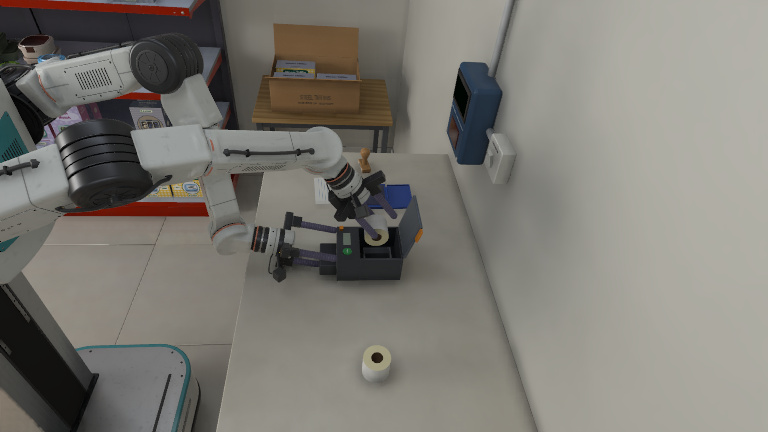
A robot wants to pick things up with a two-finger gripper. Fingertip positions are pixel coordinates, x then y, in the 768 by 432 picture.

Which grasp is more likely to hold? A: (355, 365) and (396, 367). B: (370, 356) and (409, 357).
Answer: A

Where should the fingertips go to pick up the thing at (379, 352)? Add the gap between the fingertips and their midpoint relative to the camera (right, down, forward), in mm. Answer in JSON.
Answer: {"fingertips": [[358, 363], [394, 368]], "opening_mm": 75, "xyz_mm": [-16, 313, 946]}

